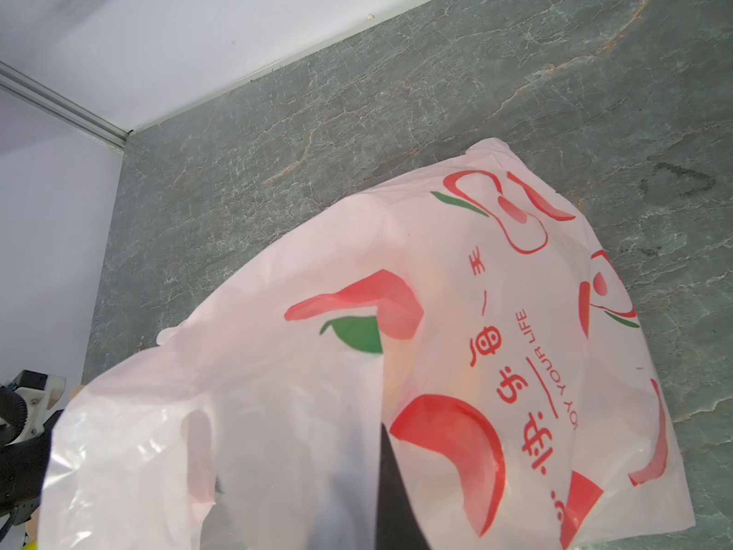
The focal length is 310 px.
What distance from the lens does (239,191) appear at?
1.597 ft

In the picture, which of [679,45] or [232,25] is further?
[232,25]

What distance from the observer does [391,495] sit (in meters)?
0.07

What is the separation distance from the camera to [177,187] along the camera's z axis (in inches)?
21.88

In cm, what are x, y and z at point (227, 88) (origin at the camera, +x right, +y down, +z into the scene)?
(-25.4, -31.8, 55.1)

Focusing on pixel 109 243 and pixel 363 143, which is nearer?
pixel 363 143

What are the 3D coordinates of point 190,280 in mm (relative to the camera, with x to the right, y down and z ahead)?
(-282, 7, 495)

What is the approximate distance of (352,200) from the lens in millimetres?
142

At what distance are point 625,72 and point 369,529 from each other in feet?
1.36

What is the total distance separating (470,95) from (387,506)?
0.40m

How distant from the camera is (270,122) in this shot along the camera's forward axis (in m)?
0.49

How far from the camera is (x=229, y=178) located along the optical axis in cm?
50.1

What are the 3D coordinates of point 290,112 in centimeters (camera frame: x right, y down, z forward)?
(-11.8, -23.6, 47.2)

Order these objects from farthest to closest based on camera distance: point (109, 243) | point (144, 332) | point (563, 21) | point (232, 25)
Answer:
point (109, 243), point (144, 332), point (232, 25), point (563, 21)

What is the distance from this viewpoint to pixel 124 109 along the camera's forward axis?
0.63m

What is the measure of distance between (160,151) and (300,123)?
13.42 inches

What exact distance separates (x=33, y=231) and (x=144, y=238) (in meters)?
0.21

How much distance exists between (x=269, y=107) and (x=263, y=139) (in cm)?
5.2

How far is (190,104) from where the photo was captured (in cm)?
59.1

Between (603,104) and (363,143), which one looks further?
(363,143)

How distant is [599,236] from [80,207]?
35.28 inches

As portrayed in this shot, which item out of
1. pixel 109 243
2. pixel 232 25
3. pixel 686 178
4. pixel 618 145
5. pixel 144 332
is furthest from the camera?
pixel 109 243

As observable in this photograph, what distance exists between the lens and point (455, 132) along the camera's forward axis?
1.166 feet
